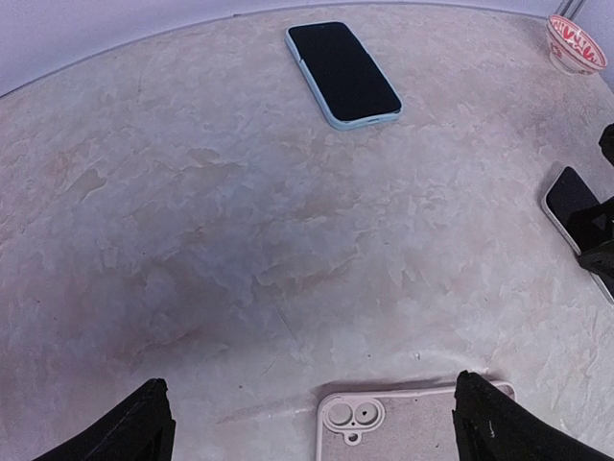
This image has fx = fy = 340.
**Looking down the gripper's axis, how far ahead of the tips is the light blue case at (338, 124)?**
about 0.233 metres

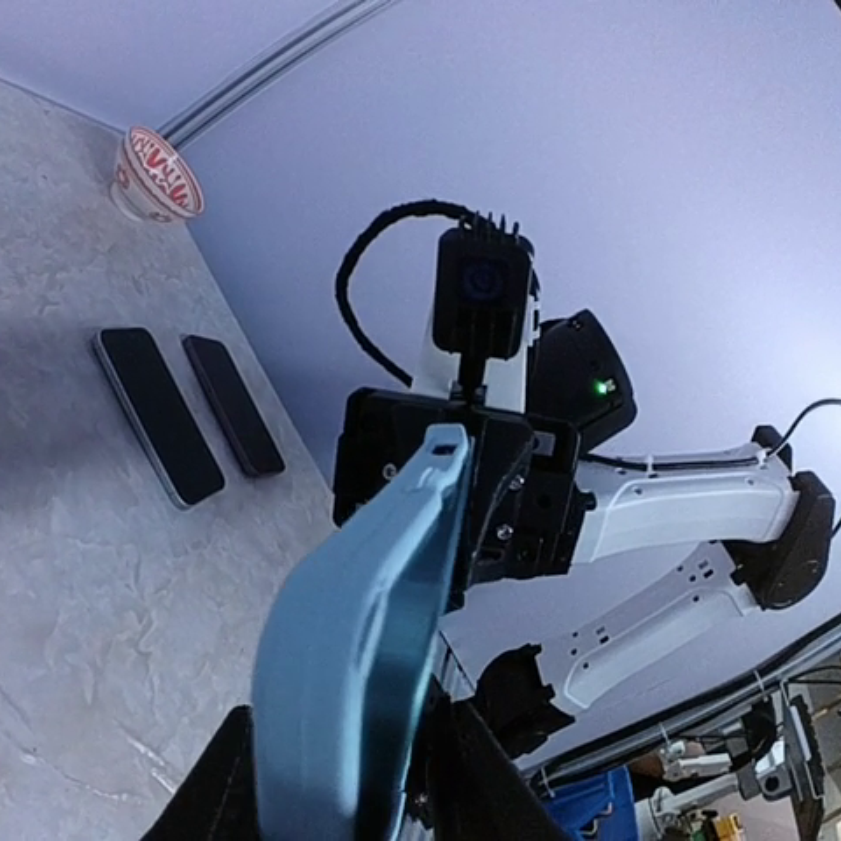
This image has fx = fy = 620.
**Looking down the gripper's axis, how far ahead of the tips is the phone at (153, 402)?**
about 0.347 metres

